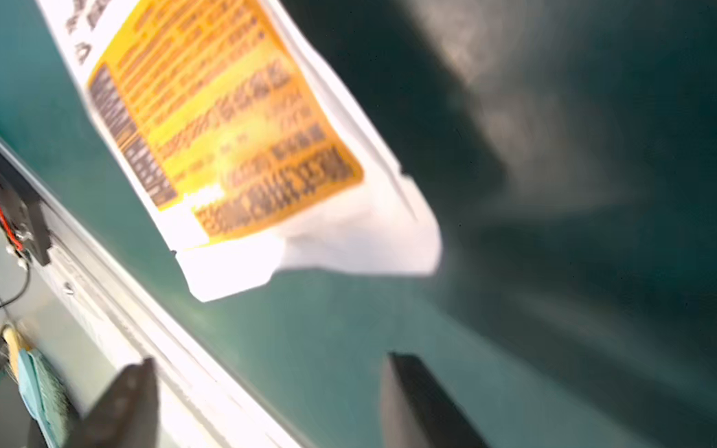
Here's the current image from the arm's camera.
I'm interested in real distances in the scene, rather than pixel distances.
**Question:** Tell me the distance between the spot at (139, 343) and the spot at (527, 402). Use a full sentence.
**Answer:** Measured in 3D, the distance from the spot at (139, 343) to the spot at (527, 402) is 226 mm.

**Question:** The spot at (259, 264): more than 250 mm from the lens or not?
**Answer:** no

**Question:** camera to the spot at (29, 300) distance pls
Use a full sentence.
**Answer:** The camera sees the spot at (29, 300) at a depth of 444 mm.

**Question:** Quick one: depth of the spot at (547, 97)? Use a full sentence.
**Answer:** The spot at (547, 97) has a depth from the camera of 81 mm.

